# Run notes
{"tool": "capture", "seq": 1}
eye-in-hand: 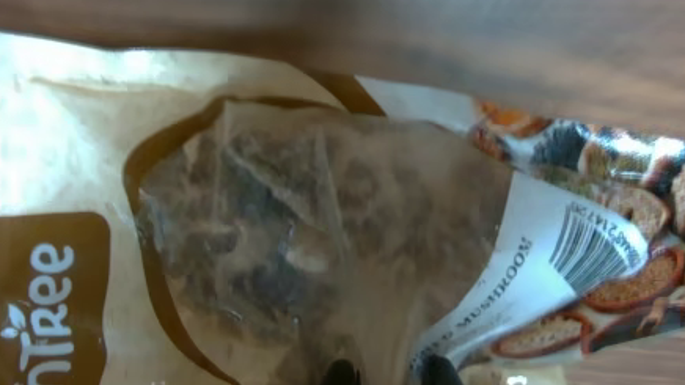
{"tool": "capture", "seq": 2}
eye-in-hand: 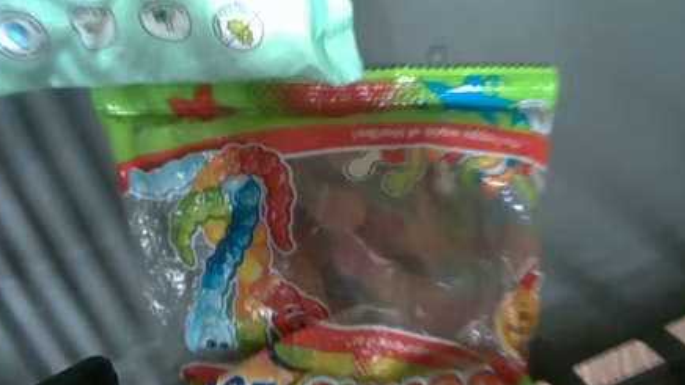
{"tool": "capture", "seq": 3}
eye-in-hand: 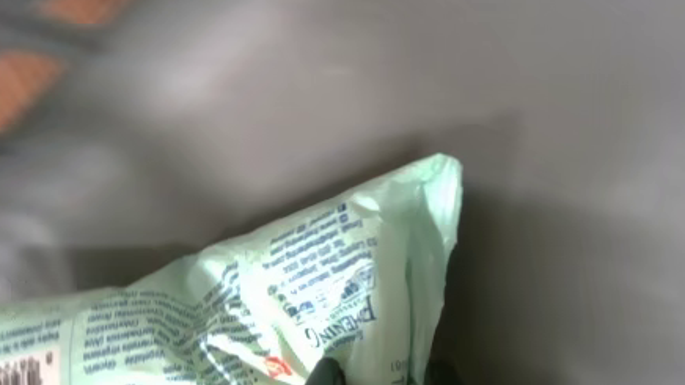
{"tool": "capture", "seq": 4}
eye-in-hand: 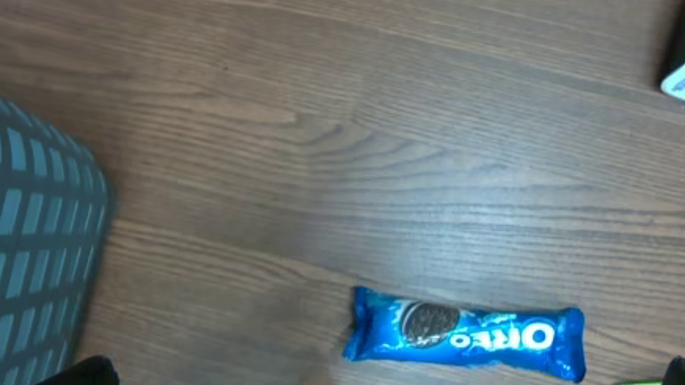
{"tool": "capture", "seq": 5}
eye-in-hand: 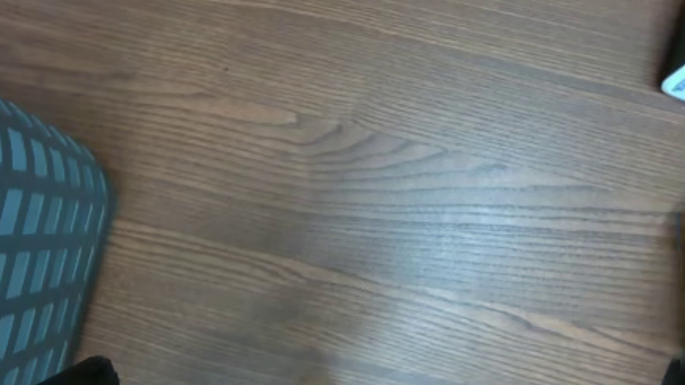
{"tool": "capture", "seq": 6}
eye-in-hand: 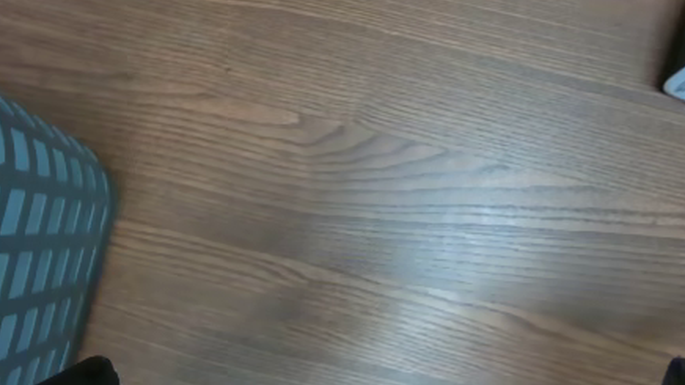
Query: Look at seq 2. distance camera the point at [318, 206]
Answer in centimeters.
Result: About 15.6 centimeters.
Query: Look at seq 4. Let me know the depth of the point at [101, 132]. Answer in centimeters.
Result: About 45.0 centimeters.
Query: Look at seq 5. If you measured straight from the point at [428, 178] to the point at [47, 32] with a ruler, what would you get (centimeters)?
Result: About 35.3 centimeters.
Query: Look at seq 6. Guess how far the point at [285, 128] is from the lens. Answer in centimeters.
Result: About 44.9 centimeters.
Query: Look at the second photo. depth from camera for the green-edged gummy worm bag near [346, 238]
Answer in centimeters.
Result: About 15.6 centimeters.
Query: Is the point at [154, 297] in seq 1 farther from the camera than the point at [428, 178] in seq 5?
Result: No.
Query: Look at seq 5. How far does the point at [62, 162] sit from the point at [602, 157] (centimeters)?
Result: About 41.9 centimeters.
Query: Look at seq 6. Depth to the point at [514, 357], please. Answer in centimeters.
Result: About 42.2 centimeters.
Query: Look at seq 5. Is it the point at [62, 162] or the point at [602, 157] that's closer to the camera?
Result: The point at [62, 162].
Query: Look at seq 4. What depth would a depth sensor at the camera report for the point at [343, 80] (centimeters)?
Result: About 44.9 centimeters.
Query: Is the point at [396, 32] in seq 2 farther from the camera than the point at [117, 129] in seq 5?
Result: No.
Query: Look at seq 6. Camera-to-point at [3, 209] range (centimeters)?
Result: About 26.7 centimeters.
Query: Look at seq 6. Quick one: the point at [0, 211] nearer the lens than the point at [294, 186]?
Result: Yes.
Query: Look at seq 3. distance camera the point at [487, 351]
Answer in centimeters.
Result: About 10.7 centimeters.
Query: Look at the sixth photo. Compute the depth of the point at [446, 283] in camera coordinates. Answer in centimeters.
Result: About 43.0 centimeters.
